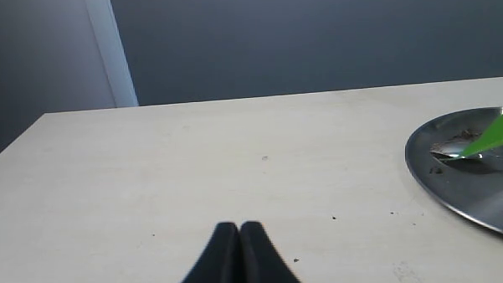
> how far is the plate at pixel (466, 185) off the gripper centerline, left or right? Reply in plain English.
Relative to the jaws, the side-to-side position of the plate at pixel (466, 185) is 23.9 cm right.
> Along the gripper's pointing direction, how far is the fingertip plane from the plate at pixel (466, 185)? Reply in plain English.
In the pointing direction, the distance still to close between the jaws and the plate at pixel (466, 185) is 28.8 cm.
